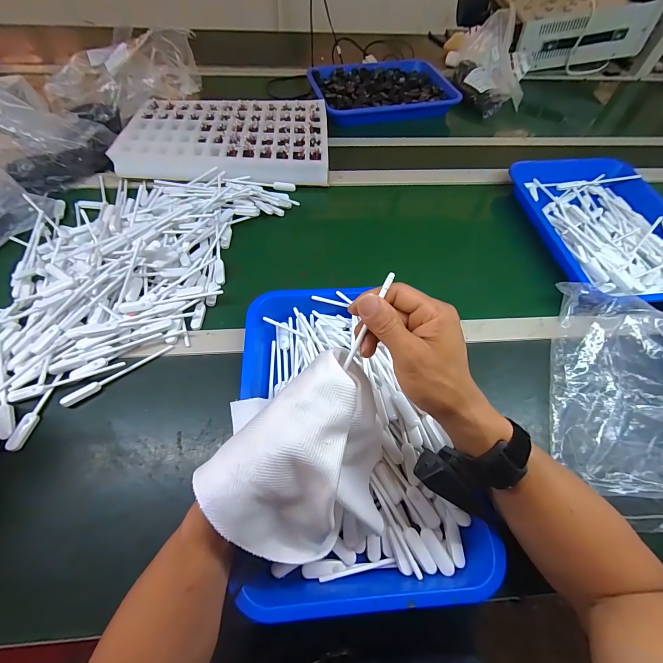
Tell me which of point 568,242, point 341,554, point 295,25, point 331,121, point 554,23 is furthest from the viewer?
point 295,25

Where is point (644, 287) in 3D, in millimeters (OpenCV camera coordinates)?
(508, -71, 516)

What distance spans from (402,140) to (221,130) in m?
0.473

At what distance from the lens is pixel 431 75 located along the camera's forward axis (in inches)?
34.30

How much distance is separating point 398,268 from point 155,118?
0.630 metres

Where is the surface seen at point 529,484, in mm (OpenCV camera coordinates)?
(165, 127, 264)

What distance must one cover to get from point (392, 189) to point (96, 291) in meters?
0.572

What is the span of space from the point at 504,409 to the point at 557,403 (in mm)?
69

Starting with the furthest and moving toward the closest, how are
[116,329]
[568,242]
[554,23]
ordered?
1. [554,23]
2. [568,242]
3. [116,329]

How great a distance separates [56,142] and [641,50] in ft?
5.015

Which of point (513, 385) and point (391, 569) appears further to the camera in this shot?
point (513, 385)

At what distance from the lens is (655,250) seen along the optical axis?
0.561 m

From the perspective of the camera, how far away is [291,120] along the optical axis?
2.311 ft

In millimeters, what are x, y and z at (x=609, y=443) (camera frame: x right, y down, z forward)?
(341, 138, 389)

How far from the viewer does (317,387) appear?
270 mm

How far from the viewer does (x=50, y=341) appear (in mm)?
438

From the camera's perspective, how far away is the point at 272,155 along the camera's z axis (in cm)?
63.5

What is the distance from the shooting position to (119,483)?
0.367 m

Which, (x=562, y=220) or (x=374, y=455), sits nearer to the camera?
(x=374, y=455)

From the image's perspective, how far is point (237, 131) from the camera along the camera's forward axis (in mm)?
674

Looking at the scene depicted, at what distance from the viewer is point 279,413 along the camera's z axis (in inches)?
10.45

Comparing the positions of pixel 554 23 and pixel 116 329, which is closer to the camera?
pixel 116 329

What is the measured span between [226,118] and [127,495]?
738 millimetres
